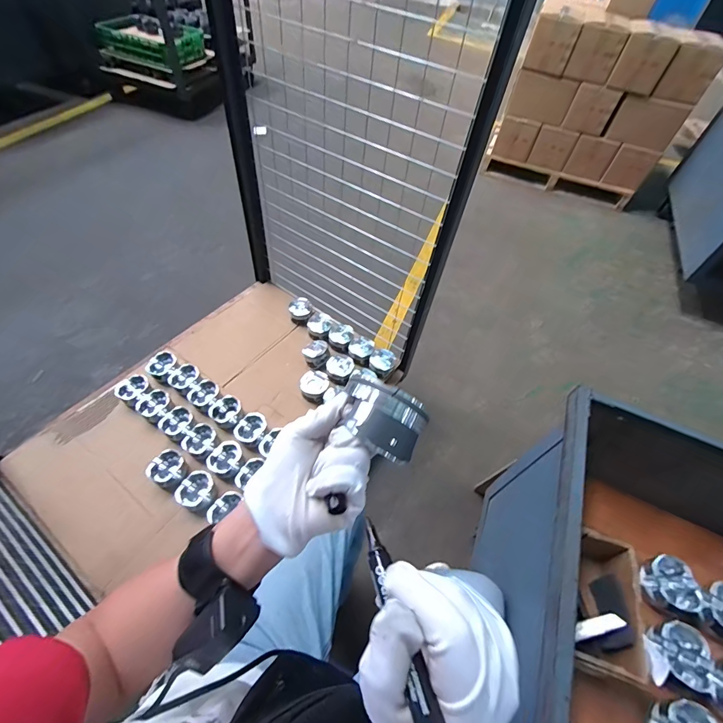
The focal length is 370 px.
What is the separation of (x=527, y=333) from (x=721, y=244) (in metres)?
0.837

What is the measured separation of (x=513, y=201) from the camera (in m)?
2.375

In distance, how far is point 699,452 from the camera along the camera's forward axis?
648 millimetres

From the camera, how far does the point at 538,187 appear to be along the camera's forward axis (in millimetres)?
2406

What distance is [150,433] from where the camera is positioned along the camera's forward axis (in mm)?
1013

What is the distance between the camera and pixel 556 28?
6.138ft

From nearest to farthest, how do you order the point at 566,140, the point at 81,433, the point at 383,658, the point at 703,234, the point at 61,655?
1. the point at 383,658
2. the point at 61,655
3. the point at 81,433
4. the point at 703,234
5. the point at 566,140

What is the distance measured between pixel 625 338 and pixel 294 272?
148.7cm

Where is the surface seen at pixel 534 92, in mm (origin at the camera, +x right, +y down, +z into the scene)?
(981, -1528, 2091)

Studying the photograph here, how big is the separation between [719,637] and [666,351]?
4.245 feet

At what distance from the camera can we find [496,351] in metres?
1.544

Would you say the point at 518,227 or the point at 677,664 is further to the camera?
the point at 518,227

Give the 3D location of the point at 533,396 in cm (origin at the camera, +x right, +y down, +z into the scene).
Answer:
(65.9, 13.5, 141.0)

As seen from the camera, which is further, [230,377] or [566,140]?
[566,140]

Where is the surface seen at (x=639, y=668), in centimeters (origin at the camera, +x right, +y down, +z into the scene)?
(39.6, 43.6, 52.3)

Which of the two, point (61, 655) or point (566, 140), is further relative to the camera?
point (566, 140)

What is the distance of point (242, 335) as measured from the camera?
1.289 metres

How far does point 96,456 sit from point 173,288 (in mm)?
1048

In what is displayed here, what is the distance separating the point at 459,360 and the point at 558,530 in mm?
1032

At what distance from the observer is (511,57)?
60.0 cm

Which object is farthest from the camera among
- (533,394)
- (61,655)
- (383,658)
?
(533,394)

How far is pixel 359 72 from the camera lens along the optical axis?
77.0 centimetres

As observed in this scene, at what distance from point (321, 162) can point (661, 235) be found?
86.77 inches
